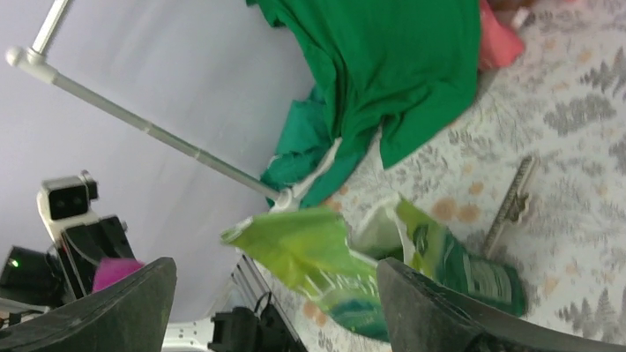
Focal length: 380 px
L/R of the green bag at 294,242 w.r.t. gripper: right
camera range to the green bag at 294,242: 41.1 cm
